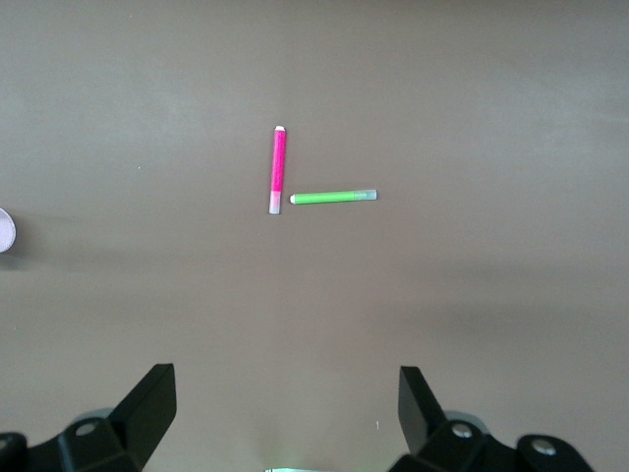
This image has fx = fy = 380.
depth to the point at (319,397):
658 mm
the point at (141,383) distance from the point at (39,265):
645 mm
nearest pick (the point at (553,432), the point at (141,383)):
the point at (141,383)
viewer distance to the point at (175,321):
643 mm
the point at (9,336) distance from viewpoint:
658 mm
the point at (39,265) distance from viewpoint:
634 mm
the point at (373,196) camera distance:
592 mm
